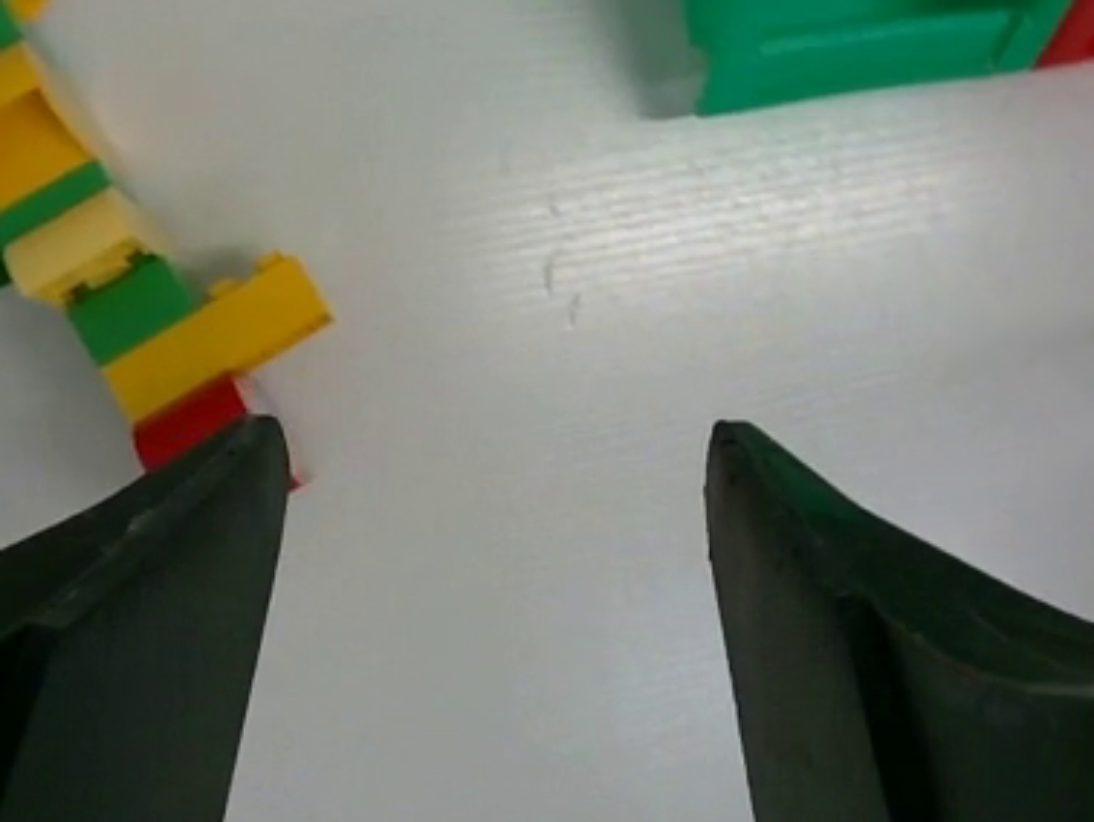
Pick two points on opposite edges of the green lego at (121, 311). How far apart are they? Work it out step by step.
True size ≈ 3.3 cm
Endpoints: (79, 337), (181, 276)
Size in the image = √((181 - 79)² + (337 - 276)²) = 119 px
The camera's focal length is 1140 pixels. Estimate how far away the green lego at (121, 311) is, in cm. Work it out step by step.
Distance from the camera = focal length · true size / size in the image = 1140 · 3.3 / 119 = 31.6 cm
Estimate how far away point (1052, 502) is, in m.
0.433
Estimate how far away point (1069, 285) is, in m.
0.427
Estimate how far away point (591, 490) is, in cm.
39.6
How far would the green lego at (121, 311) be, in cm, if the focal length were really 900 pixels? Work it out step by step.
Distance from the camera = focal length · true size / size in the image = 900 · 3.3 / 119 = 25.0 cm
